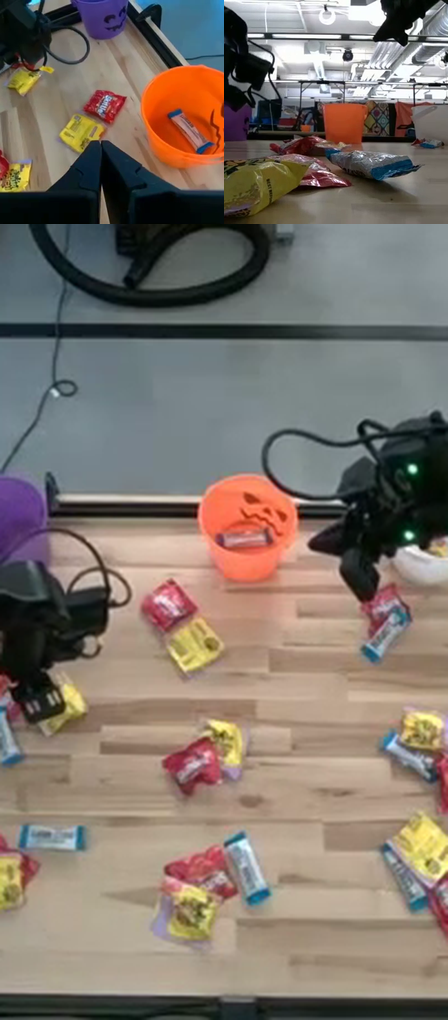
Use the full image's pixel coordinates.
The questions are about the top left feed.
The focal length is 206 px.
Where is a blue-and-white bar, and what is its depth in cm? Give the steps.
Location: (187, 129)
Opposite edges: (169, 112), (206, 149)
Apparent size = √((206 - 169)² + (149 - 112)²) = 52 px
Real size ≈ 8.7 cm
Depth = focal length × real size / apparent size = 206 × 8.7 / 52 = 34.5 cm
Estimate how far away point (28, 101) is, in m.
0.497
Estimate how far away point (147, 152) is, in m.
0.379
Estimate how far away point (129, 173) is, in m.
0.069
